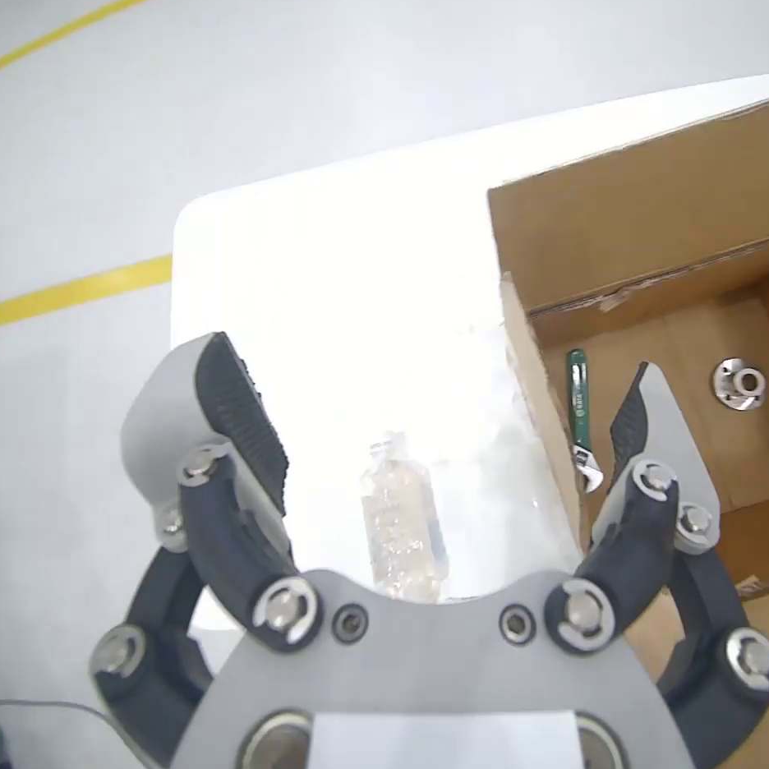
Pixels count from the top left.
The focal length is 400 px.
Question: After swapping the positions of the round metal fitting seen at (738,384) and the bottle seen at (406,546) in an editor, which side of the bottle seen at (406,546) is the round metal fitting on, left or right?
Answer: left

Question: Which side of the bottle seen at (406,546), right or left from the camera's view, can a gripper come in from sideways with no risk of bumping the round metal fitting?
Answer: left

Question: If this image were split down the middle into two tiles, which tile would lack the part of the box seen at (691,248), right or left?
Answer: left

